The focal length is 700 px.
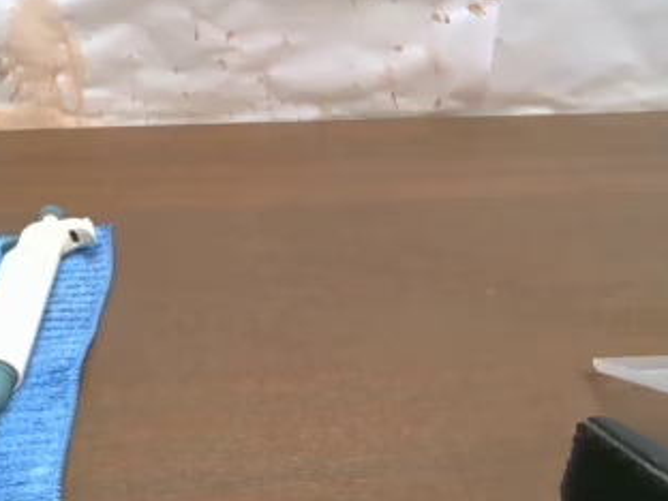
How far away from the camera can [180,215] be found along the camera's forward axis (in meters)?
0.476

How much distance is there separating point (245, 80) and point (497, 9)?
225 millimetres

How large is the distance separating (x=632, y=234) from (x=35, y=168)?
0.435m

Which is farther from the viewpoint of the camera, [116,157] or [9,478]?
[116,157]

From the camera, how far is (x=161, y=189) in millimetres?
504

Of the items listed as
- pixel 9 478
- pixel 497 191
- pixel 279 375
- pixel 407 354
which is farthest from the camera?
pixel 497 191

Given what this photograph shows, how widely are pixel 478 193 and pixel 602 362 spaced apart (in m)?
0.182

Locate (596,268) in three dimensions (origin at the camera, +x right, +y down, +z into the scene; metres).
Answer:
(0.158, 0.010, 0.462)

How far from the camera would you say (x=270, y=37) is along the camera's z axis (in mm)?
586

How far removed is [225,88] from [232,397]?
0.342m

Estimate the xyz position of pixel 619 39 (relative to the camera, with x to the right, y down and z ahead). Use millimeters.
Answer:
(249, -188, 655)

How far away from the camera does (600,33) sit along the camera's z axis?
2.122 ft

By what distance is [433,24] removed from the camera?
609 mm

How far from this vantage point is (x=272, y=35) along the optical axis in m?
0.586

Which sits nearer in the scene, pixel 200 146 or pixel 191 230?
pixel 191 230

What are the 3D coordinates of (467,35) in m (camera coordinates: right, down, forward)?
(0.113, -0.188, 0.620)

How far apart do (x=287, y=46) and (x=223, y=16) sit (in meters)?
0.062

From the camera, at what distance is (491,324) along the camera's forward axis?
1.335 ft

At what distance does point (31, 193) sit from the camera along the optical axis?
0.487m

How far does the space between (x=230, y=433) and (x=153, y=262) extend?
146 mm

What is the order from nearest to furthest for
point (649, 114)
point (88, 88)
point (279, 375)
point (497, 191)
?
point (279, 375) → point (497, 191) → point (88, 88) → point (649, 114)

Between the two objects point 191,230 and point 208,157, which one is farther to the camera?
point 208,157

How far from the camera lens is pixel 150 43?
568 millimetres
